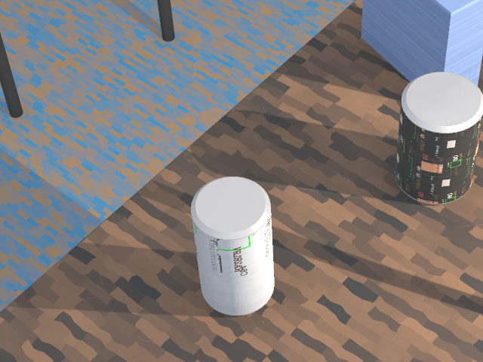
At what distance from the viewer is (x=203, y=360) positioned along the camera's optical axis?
1.005m

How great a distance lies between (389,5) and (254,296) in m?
0.342

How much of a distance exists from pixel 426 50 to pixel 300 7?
1503 mm

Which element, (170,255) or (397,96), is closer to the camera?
(170,255)

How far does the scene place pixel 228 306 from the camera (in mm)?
1017

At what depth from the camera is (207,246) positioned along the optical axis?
958mm

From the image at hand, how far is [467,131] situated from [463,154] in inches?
1.20

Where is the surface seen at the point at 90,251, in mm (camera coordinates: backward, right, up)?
(-1084, -140, -66)

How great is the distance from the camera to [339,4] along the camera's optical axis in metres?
2.622

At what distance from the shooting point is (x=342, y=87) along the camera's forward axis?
47.26 inches

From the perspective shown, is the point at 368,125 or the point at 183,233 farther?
the point at 368,125

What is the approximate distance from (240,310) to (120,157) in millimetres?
1378

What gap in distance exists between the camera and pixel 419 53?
1.156 meters

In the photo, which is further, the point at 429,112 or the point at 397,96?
the point at 397,96

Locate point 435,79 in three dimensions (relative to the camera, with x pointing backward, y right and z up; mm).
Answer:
(-1050, 176, 92)

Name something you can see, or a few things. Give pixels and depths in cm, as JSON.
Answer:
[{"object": "can", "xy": [438, 137], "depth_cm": 102.1}]

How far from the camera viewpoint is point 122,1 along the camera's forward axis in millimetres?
2664

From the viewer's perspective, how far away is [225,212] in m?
0.951
